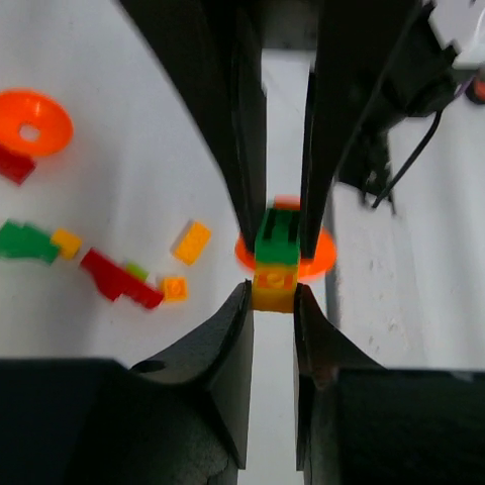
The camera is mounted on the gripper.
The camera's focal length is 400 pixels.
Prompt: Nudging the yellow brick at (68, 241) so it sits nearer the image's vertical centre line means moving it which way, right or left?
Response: right

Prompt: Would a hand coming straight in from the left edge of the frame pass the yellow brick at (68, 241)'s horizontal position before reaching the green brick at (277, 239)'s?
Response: yes

